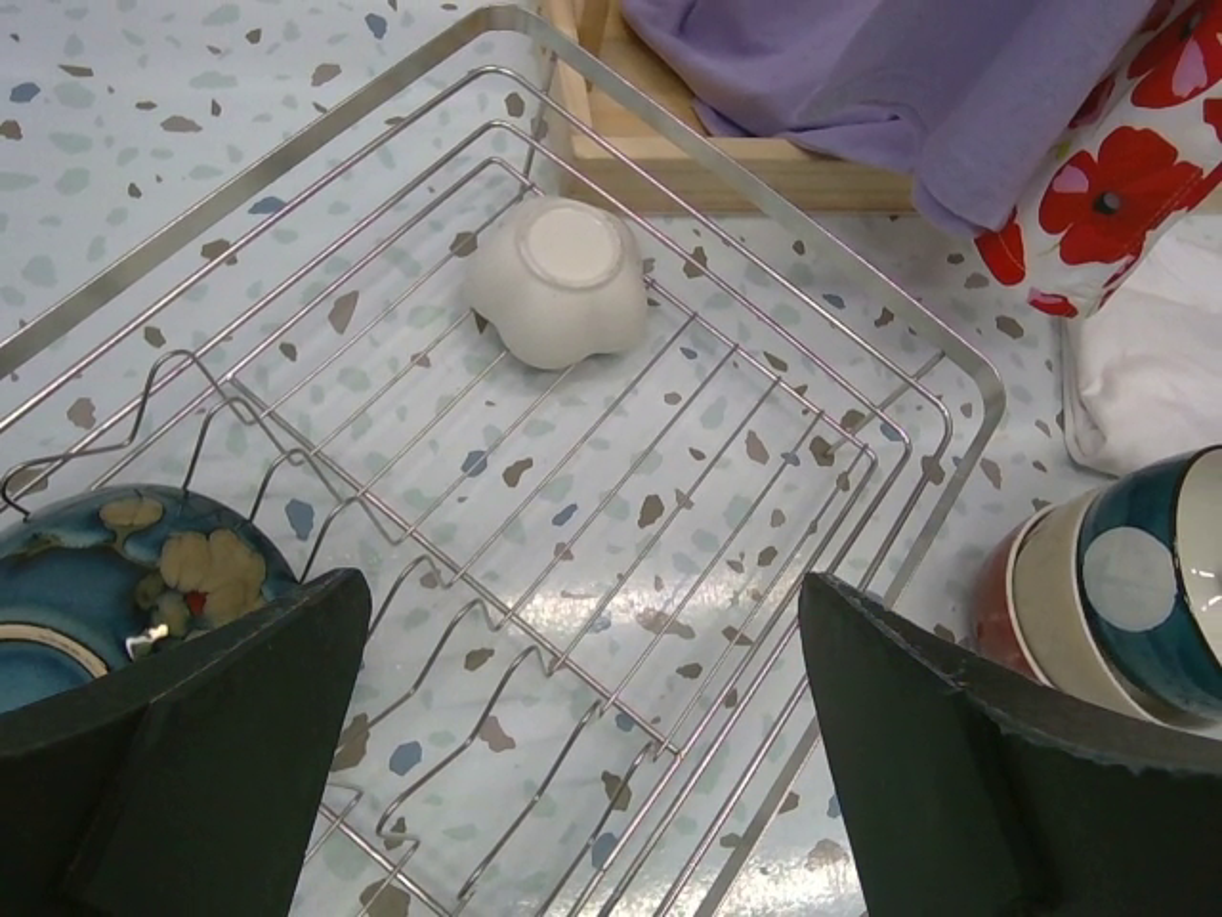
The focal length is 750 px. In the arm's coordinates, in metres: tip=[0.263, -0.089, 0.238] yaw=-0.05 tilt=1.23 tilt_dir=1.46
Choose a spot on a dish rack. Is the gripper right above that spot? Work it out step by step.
Dish rack: pixel (583, 730)
Spot straight below the gripper: (513, 688)
Offset right in the image ≈ 0.034 m
Offset up in the image ≈ -0.018 m
Image right, in the arm's axes = (cos(yaw), sin(yaw)) = (cos(-0.05), sin(-0.05)) = (0.999, -0.050)
Image up, in the arm's axes = (-sin(yaw), cos(yaw)) = (0.050, 0.999)
Move = offset right · image right + offset up · image up = 0.034 · (0.999, -0.050) + (-0.018) · (0.050, 0.999) = (0.033, -0.020) m
New position = tip + move = (0.263, -0.089) + (0.033, -0.020) = (0.296, -0.109) m
Distance to move = √(0.033² + (-0.020)²) = 0.039 m
Lined up (within 0.02 m)? 0.039 ≥ 0.02, so no
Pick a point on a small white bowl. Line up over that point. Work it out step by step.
Small white bowl: pixel (554, 281)
Spot straight below the gripper: (513, 688)
Offset right in the image ≈ 0.006 m
Offset up in the image ≈ 0.183 m
Image right, in the arm's axes = (cos(yaw), sin(yaw)) = (cos(-0.05), sin(-0.05)) = (0.999, -0.050)
Image up, in the arm's axes = (-sin(yaw), cos(yaw)) = (0.050, 0.999)
Move = offset right · image right + offset up · image up = 0.006 · (0.999, -0.050) + 0.183 · (0.050, 0.999) = (0.015, 0.183) m
New position = tip + move = (0.263, -0.089) + (0.015, 0.183) = (0.278, 0.094) m
Distance to move = √(0.015² + 0.183²) = 0.184 m
Lined up before moving (within 0.02 m)? 0.184 ≥ 0.02, so no
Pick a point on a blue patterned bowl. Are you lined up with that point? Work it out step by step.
Blue patterned bowl: pixel (1152, 530)
Spot straight below the gripper: (513, 688)
Offset right in the image ≈ 0.241 m
Offset up in the image ≈ 0.052 m
Image right, in the arm's axes = (cos(yaw), sin(yaw)) = (cos(-0.05), sin(-0.05)) = (0.999, -0.050)
Image up, in the arm's axes = (-sin(yaw), cos(yaw)) = (0.050, 0.999)
Move = offset right · image right + offset up · image up = 0.241 · (0.999, -0.050) + 0.052 · (0.050, 0.999) = (0.243, 0.040) m
New position = tip + move = (0.263, -0.089) + (0.243, 0.040) = (0.506, -0.049) m
Distance to move = √(0.243² + 0.040²) = 0.246 m
Lined up (within 0.02 m)? 0.246 ≥ 0.02, so no
